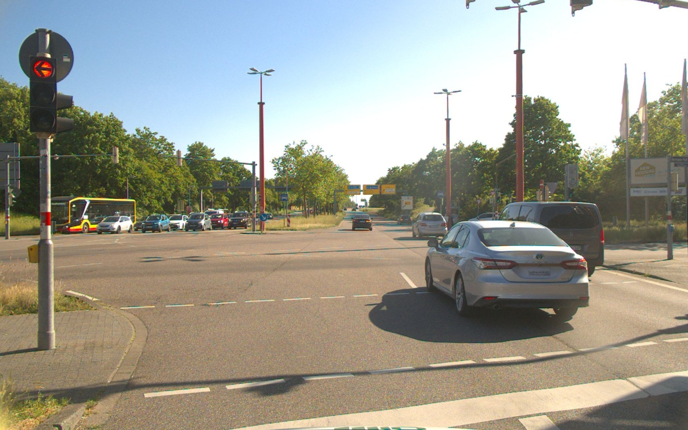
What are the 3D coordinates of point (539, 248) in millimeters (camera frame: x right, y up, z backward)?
(2639, -489, -8056)

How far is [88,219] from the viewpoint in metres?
54.1

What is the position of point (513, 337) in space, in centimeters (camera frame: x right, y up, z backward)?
(212, -155, -749)

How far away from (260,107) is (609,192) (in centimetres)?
4319

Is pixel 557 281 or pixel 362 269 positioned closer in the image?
pixel 557 281

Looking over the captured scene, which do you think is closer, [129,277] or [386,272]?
[129,277]

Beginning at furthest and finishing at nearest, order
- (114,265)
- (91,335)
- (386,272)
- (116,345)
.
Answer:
(114,265)
(386,272)
(91,335)
(116,345)

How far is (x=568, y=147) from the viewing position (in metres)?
67.4

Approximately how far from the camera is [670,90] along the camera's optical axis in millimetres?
38779

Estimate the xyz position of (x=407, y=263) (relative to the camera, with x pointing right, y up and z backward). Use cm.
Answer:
(182, -158, -1830)

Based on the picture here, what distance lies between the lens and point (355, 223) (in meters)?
51.3

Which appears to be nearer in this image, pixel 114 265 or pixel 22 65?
pixel 22 65

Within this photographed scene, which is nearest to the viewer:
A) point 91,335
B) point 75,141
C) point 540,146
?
point 91,335

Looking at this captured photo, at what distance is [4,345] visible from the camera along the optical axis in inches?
271

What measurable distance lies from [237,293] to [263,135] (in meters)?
37.6

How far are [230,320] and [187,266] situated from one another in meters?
8.73

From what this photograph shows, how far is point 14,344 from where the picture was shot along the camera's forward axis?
6859 mm

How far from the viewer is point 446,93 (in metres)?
55.0

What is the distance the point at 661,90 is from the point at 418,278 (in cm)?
3276

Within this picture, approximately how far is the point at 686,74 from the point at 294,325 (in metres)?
34.7

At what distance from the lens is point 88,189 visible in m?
67.1

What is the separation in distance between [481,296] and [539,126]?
200 ft

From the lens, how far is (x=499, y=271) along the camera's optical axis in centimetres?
797
